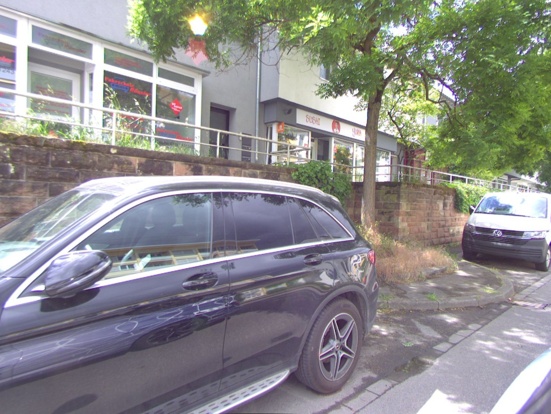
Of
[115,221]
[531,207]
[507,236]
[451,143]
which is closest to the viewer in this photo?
[115,221]

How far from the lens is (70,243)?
285 centimetres

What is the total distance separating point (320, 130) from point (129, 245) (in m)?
10.8

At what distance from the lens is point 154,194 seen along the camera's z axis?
75.6 inches

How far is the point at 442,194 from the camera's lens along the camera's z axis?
10840 millimetres

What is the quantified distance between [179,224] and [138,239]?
140 centimetres

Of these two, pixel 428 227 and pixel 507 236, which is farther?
pixel 428 227

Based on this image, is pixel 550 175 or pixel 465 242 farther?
pixel 550 175

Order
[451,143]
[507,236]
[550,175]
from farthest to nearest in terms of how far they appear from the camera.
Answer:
[550,175] > [507,236] > [451,143]

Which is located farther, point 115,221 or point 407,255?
point 407,255

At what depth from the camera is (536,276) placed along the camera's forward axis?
7.88 metres

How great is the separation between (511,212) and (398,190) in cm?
305

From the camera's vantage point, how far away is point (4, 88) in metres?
3.43

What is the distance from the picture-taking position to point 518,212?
9.31m

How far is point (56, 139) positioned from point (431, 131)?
11.0m

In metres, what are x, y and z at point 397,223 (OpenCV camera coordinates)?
(3.21, 0.42, 9.23)

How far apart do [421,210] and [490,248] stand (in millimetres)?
1861

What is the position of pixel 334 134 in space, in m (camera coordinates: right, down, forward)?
(2.32, -2.78, 13.64)

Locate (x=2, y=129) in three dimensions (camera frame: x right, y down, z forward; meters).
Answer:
(-2.94, -0.80, 3.52)

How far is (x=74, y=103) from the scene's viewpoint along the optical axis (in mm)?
3837

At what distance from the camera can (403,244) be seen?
800 cm

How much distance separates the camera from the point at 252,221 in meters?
2.54

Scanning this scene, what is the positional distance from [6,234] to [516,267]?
34.4 ft
